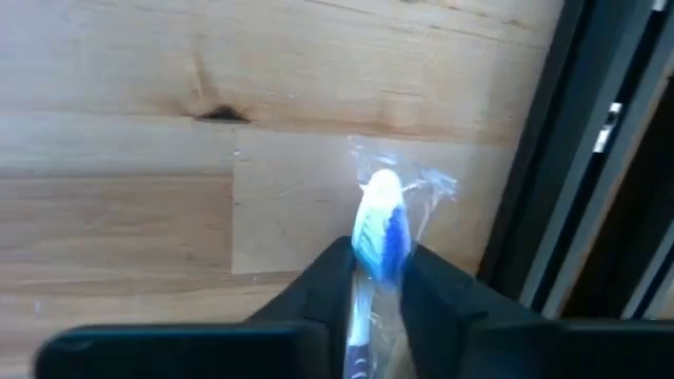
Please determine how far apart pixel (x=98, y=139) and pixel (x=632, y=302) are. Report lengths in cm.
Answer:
18.2
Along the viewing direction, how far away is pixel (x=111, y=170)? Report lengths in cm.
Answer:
7.4
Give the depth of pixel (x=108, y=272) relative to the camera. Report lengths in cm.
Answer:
8.2
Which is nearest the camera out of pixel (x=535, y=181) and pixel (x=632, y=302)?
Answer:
pixel (x=535, y=181)
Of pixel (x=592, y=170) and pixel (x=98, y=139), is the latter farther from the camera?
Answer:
No
